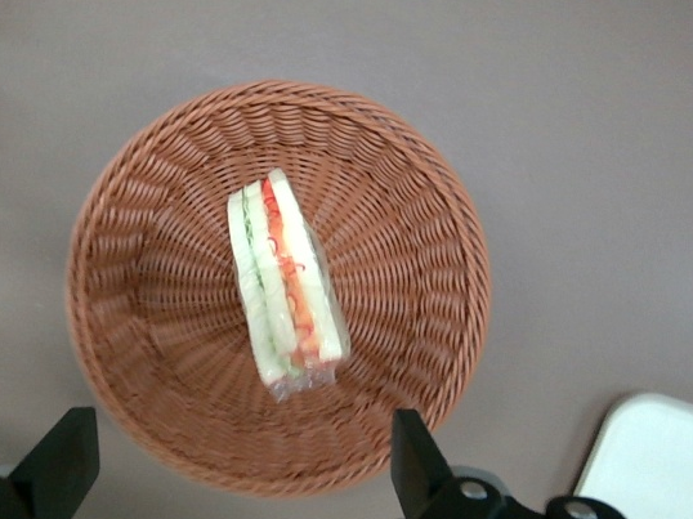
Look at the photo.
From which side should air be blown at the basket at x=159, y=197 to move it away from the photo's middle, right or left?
right
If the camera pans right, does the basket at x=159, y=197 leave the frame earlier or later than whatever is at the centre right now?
earlier
